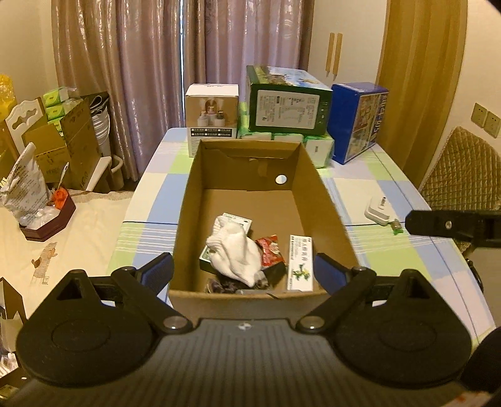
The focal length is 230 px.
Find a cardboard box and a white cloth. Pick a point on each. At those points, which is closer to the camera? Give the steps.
Cardboard box: at (234, 175), depth: about 51.7 cm
White cloth: at (235, 257), depth: about 31.6 cm
Depths: 31.6 < 51.7
Answer: white cloth
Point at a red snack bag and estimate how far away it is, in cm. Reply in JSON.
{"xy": [272, 256], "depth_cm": 39.2}
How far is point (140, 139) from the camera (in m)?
1.593
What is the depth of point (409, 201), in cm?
54.6
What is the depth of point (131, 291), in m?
0.074
